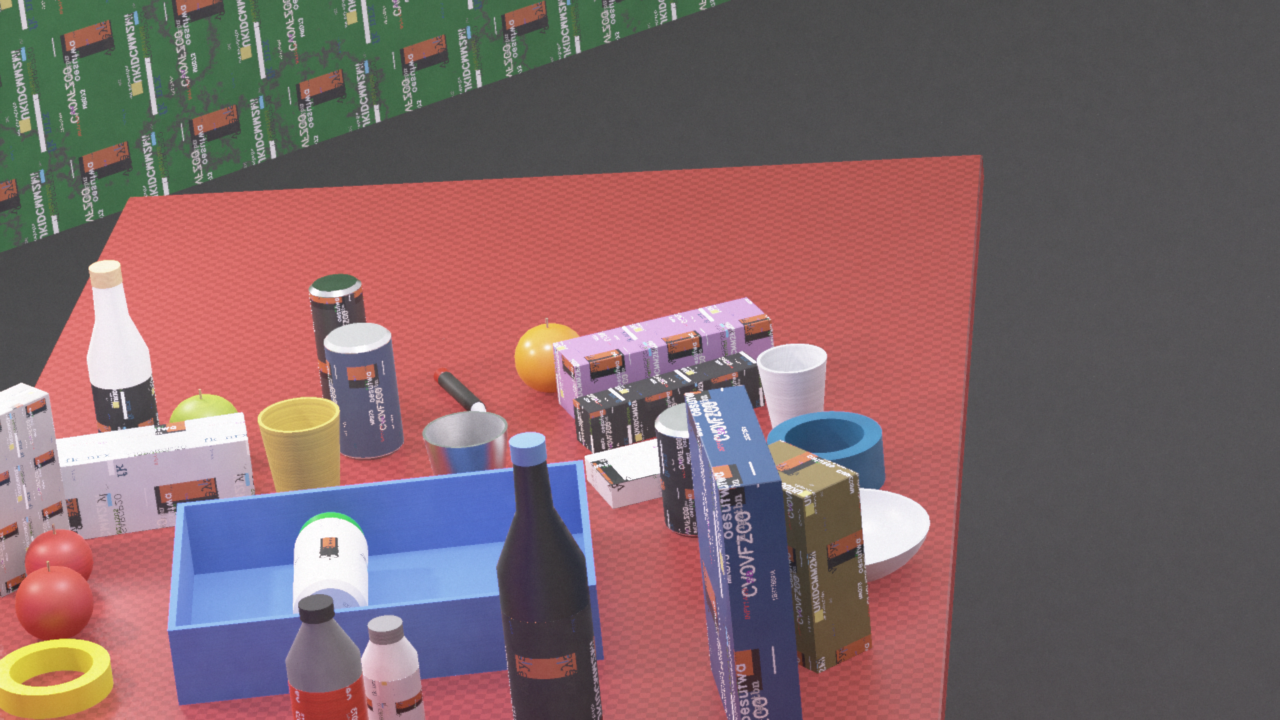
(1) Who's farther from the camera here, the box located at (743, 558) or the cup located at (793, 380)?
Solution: The cup
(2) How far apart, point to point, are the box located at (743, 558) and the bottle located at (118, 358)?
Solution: About 2.9 ft
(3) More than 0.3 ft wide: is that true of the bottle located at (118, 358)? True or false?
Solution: False
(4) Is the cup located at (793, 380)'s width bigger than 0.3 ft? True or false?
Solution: False
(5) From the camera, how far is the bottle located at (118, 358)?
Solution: About 14.9 ft
